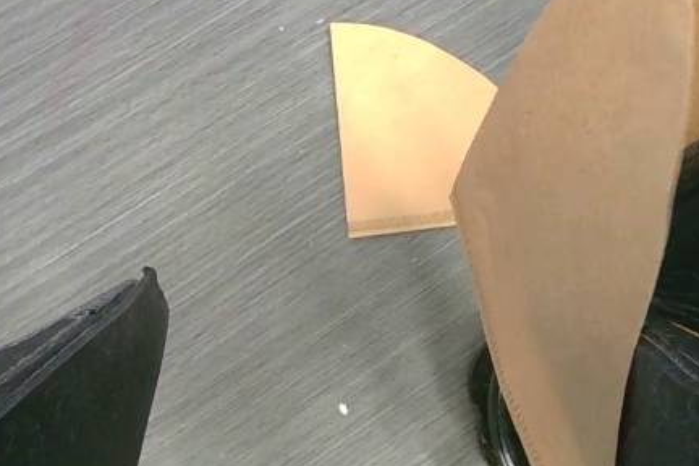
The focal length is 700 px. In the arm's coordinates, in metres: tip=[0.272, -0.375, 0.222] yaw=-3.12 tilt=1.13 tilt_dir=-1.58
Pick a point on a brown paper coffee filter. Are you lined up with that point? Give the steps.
Brown paper coffee filter: pixel (413, 97)
Spot straight below the gripper: (347, 360)
Offset right in the image ≈ 0.034 m
Offset up in the image ≈ 0.138 m
Image right, in the arm's axes = (cos(yaw), sin(yaw)) = (cos(-3.12), sin(-3.12)) = (-1.000, -0.022)
Image up, in the arm's axes = (-sin(yaw), cos(yaw)) = (0.022, -1.000)
Move = offset right * image right + offset up * image up = 0.034 * (-1.000, -0.022) + 0.138 * (0.022, -1.000) = (-0.031, -0.139) m
New position = tip + move = (0.272, -0.375) + (-0.031, -0.139) = (0.241, -0.514) m
Length of the move = sqrt((-0.031)^2 + (-0.139)^2) = 0.142 m
Lined up (within 0.02 m)? 0.142 >= 0.02, so no
